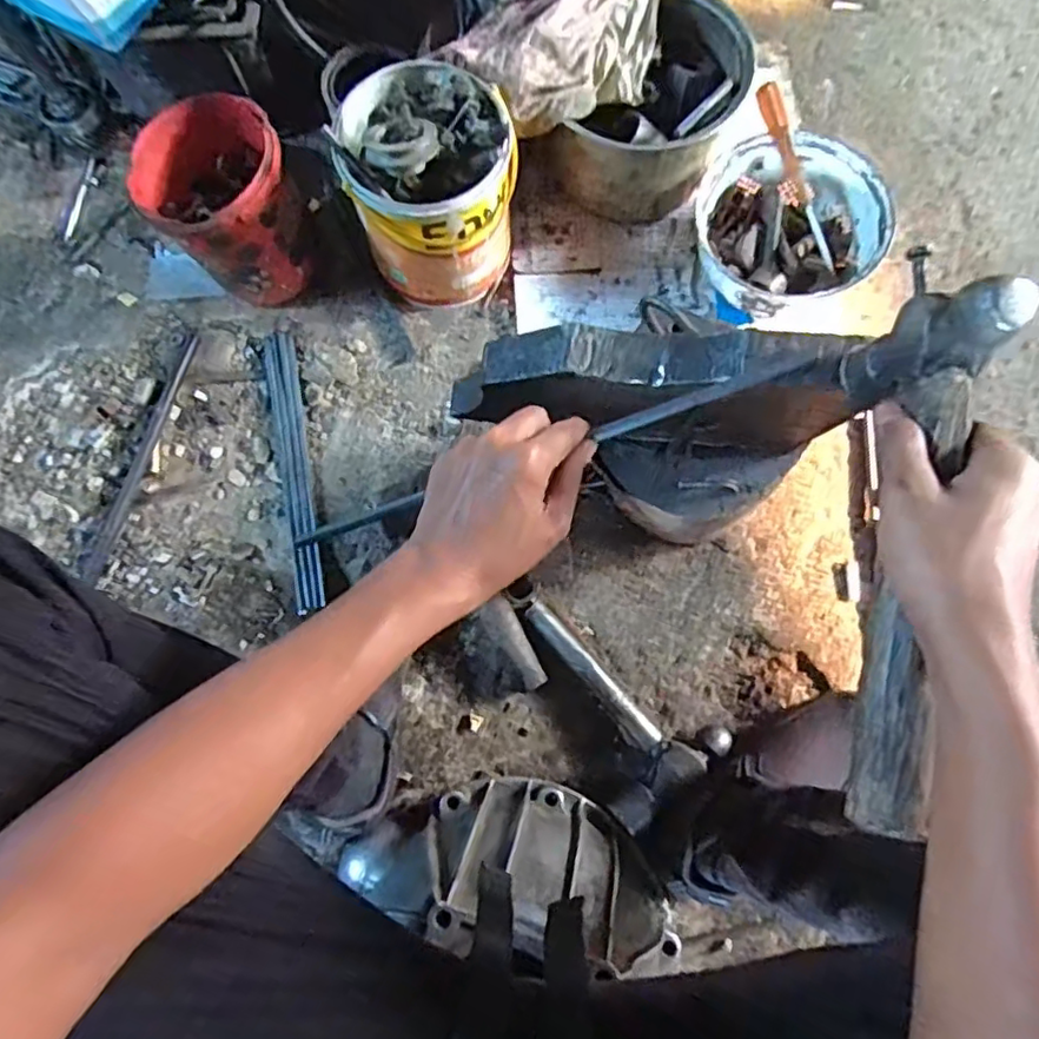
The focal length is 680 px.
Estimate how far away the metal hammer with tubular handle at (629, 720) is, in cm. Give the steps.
Edge pixels: (509, 590), (687, 785)
Actual size ≈ 27.7 cm
Size in the image = √((687 − 509)² + (785 − 590)²) = 264 px
Distance = focal length × actual size ÷ size in the image = 680 × 27.7 ÷ 264 = 71.3 cm
